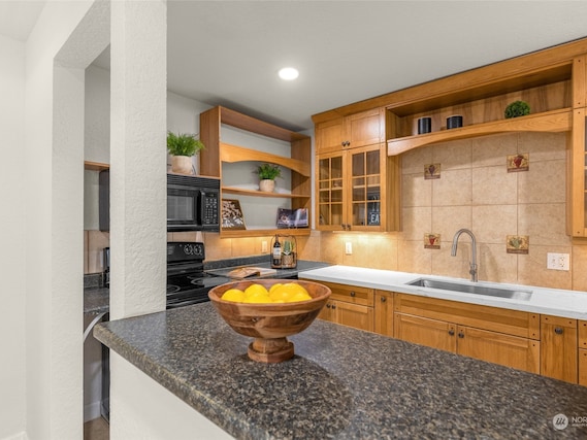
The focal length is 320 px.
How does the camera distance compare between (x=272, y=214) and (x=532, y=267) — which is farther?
(x=272, y=214)

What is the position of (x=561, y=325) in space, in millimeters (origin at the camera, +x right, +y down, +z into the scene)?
(1505, 590, 1796)

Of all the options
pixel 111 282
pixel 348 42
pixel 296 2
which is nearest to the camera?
pixel 111 282

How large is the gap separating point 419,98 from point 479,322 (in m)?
1.76

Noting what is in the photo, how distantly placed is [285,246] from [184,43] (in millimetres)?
1964

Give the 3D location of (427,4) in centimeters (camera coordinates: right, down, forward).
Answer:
(68, -110, 164)

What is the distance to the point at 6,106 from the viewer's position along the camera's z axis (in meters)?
2.08

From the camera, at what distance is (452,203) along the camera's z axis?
9.04 ft

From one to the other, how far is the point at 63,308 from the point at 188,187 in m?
1.13

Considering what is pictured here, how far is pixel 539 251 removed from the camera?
2.33m

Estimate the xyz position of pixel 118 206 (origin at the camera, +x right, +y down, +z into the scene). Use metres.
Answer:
(-0.58, -0.04, 1.09)

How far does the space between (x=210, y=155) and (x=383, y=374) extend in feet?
8.42

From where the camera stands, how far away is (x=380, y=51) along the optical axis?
2.10 m

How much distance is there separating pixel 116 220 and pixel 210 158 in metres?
1.89

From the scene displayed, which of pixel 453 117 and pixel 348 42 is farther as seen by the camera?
pixel 453 117

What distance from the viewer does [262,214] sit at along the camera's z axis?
3567 mm

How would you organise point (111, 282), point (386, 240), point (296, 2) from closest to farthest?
1. point (111, 282)
2. point (296, 2)
3. point (386, 240)

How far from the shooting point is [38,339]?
191 cm

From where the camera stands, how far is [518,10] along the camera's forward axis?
1680mm

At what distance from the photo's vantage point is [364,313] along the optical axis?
261 centimetres

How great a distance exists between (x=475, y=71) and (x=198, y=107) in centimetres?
229

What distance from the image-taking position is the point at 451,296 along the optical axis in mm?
2169

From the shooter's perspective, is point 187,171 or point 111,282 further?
point 187,171
